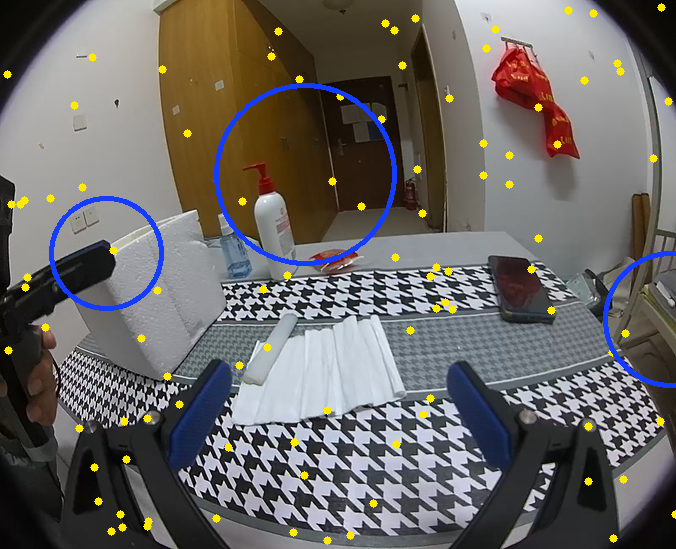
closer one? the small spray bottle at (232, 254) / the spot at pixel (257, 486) The spot at pixel (257, 486), I think.
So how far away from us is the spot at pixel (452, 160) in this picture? Approximately 155.8 cm.
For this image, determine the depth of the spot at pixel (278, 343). About 28.1 cm from the camera.
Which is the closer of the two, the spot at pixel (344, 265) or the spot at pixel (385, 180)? It's the spot at pixel (344, 265).
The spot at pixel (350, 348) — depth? Approximately 26.0 cm.
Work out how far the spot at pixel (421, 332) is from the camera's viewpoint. Roughly 27.5 cm.
